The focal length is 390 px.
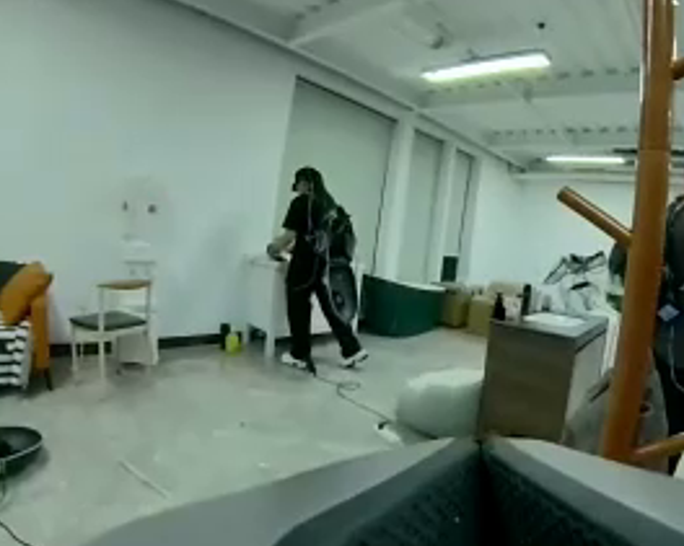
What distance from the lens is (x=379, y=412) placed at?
2.90m

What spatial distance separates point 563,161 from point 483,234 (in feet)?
5.60

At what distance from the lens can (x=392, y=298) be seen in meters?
5.04

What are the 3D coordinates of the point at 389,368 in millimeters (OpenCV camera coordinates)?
(455, 977, 3954)

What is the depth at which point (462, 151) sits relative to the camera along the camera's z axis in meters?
5.79

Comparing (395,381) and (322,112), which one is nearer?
(395,381)

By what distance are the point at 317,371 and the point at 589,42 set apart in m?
4.12

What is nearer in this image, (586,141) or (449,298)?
(586,141)

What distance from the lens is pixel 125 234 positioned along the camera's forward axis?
350.9 cm

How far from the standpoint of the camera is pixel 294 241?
3.62 m

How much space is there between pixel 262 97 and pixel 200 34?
0.90 metres

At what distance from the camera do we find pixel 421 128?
558.8 centimetres

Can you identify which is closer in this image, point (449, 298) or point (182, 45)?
point (182, 45)

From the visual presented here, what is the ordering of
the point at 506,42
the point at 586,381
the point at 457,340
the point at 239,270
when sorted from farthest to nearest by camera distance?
the point at 457,340
the point at 239,270
the point at 506,42
the point at 586,381

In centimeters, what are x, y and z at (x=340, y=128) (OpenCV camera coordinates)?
(-7.8, -186.9, 500.6)

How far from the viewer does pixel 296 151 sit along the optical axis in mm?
4650

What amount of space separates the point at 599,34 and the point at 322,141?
3376mm

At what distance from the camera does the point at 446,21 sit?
322.9 centimetres

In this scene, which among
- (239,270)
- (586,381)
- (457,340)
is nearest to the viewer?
(586,381)

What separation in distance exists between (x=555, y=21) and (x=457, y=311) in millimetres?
4283

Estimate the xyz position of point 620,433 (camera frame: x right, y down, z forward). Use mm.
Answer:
(256, 164, 298)

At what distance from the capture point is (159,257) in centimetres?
375.2

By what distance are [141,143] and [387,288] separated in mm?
3182
